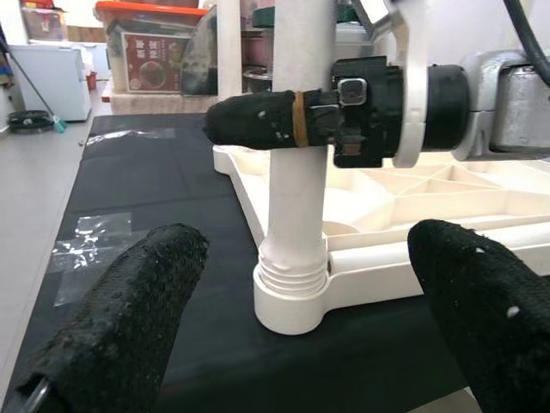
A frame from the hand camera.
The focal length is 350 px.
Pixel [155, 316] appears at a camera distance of 2.7 inches.
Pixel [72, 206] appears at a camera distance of 17.4 inches.
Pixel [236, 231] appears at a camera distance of 15.7 inches.
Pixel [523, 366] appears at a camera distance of 2.3 inches.
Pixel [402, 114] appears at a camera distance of 6.8 inches.
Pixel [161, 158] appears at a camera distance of 24.1 inches.
